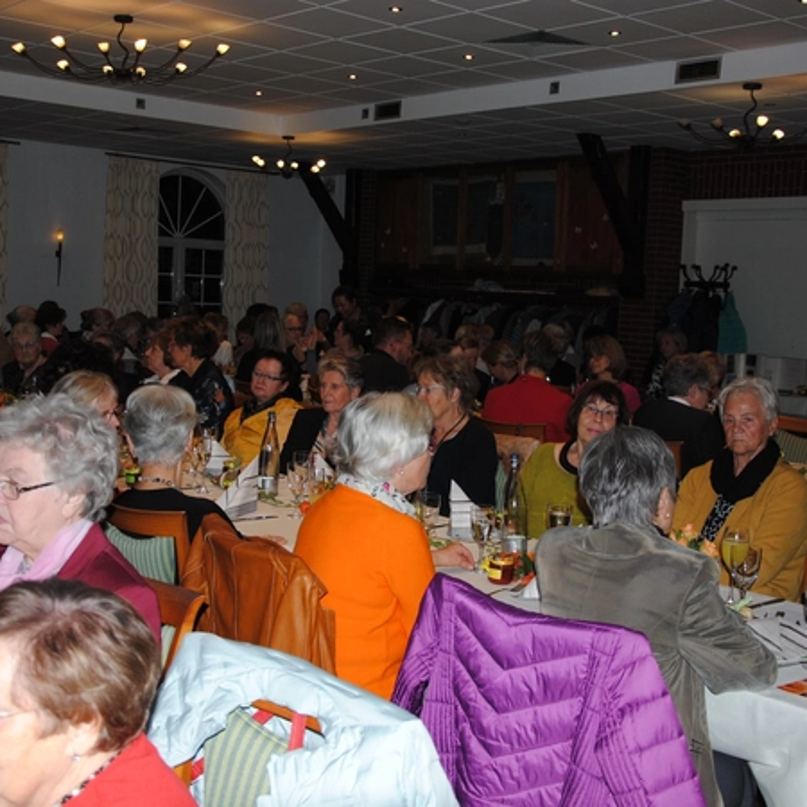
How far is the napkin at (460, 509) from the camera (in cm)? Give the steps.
Opposite edges: (455, 480), (455, 537)
Physical size ≈ 21.3 cm
Size in the image = 537 - 480 = 57 px
Focal length ≈ 1180 px
Distance from the camera = focal length · physical size / size in the image = 1180 · 21.3 / 57 = 440.9 cm
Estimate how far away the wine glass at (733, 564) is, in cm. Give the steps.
Opposite edges: (741, 531), (734, 600)
Physical size ≈ 19.2 cm
Size in the image = √((741 - 734)² + (600 - 531)²) = 69 px
Distance from the camera = focal length · physical size / size in the image = 1180 · 19.2 / 69 = 328.3 cm
